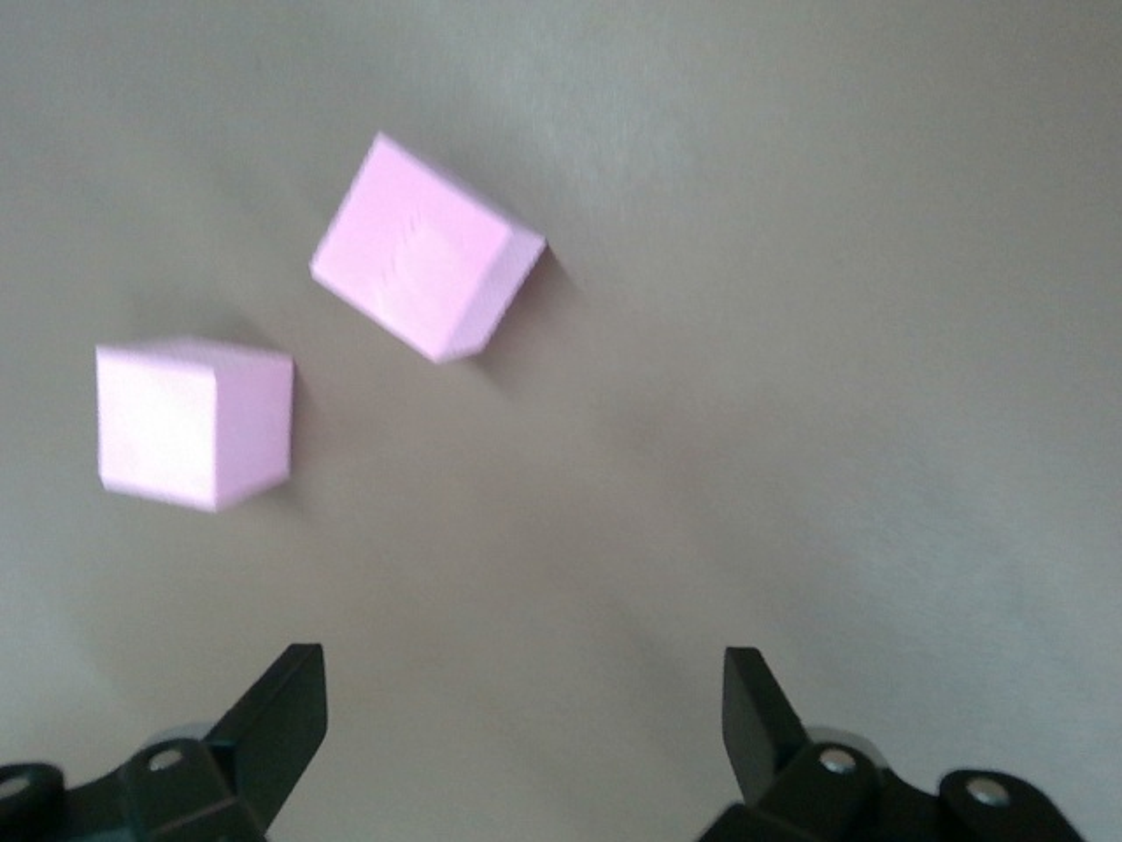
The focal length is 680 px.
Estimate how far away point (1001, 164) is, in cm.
27.2
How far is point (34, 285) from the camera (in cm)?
36.4
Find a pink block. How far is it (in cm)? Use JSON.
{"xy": [418, 249], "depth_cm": 26.1}
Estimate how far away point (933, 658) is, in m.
0.32
